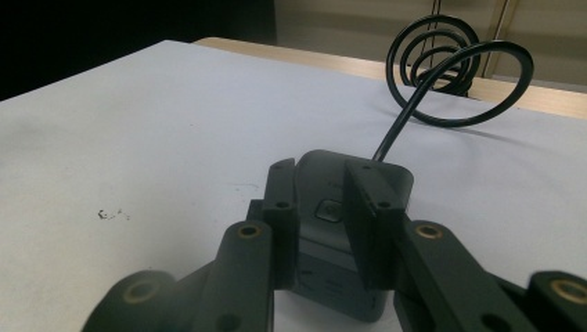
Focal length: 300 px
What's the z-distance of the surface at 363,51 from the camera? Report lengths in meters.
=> About 1.485m.
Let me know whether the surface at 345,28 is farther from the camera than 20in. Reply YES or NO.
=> YES.
